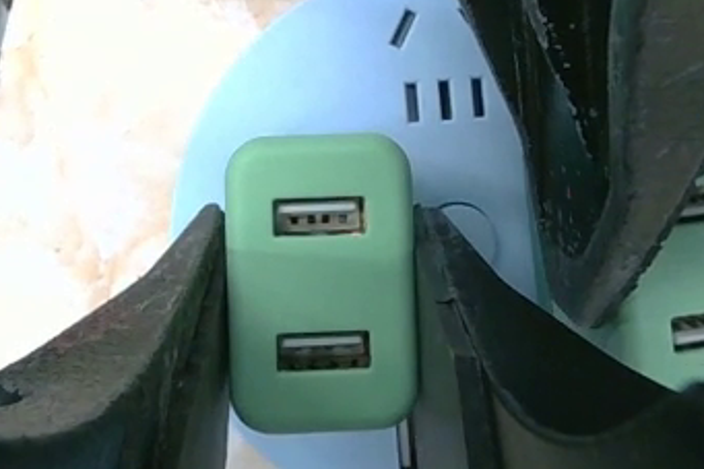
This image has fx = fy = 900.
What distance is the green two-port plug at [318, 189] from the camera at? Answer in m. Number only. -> 0.120
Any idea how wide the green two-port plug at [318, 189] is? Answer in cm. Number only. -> 2.5
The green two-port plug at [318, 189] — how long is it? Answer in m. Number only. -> 0.039
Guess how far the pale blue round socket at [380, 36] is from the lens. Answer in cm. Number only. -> 18.0
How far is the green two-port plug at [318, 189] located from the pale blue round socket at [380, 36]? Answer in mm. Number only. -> 66
